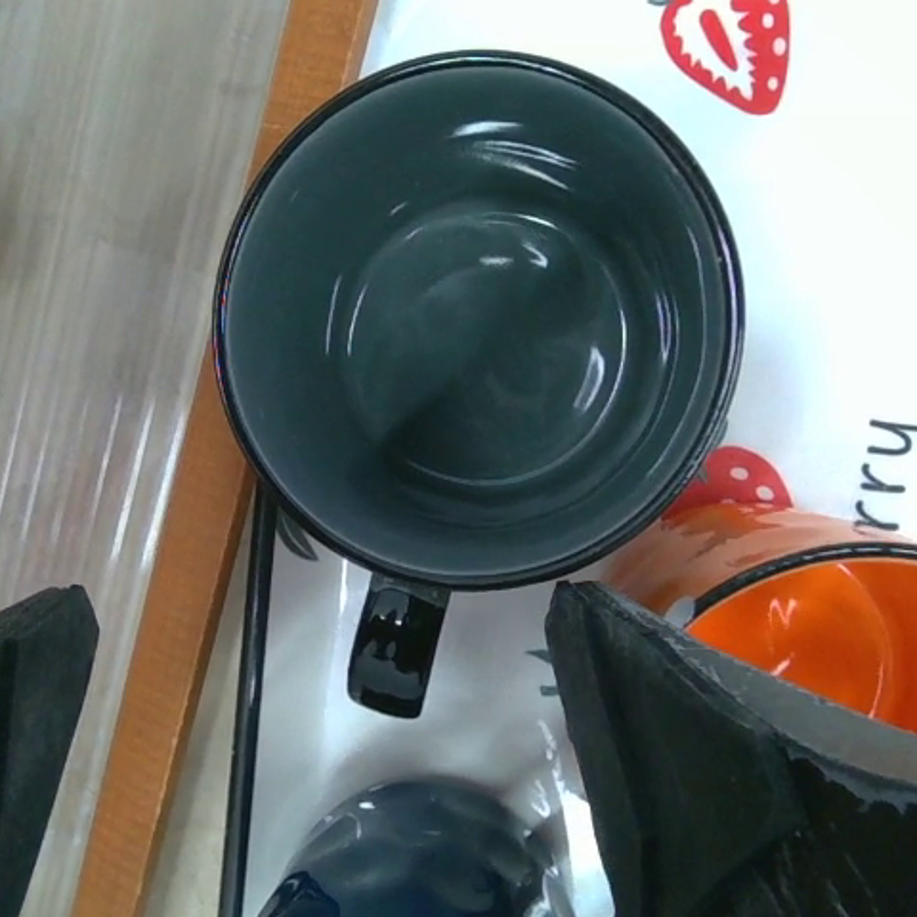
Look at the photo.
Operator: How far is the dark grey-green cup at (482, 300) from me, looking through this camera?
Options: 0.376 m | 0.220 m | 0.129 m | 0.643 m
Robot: 0.220 m
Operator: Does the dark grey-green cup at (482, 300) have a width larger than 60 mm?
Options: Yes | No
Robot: Yes
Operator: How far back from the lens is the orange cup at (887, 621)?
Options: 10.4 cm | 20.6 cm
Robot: 20.6 cm
